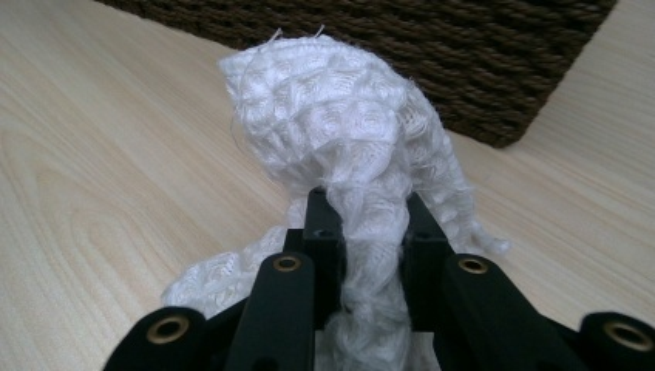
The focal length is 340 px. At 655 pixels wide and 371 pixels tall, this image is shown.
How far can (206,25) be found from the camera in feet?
0.786

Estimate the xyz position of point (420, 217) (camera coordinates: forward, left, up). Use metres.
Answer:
(0.083, -0.023, -0.008)

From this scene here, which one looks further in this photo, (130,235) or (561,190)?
(561,190)

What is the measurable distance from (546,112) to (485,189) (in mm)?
85

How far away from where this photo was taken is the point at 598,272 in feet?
0.521

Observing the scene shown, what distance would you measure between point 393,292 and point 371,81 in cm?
5.6

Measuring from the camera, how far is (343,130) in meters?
0.086

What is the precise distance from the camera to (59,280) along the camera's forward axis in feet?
0.489

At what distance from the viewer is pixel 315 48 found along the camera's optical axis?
0.103m

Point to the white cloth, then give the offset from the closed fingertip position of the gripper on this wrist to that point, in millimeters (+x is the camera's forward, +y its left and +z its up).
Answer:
(348, 146), offset (-27, 3, 16)

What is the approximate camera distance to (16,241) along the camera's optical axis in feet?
0.520

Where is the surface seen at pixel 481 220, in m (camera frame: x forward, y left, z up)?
(0.173, -0.080, -0.018)

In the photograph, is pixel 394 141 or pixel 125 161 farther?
pixel 125 161

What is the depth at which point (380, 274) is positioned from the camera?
0.252 ft

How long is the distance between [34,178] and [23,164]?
0.014m

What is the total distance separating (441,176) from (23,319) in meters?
0.176

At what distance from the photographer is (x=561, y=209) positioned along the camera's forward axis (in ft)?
0.586
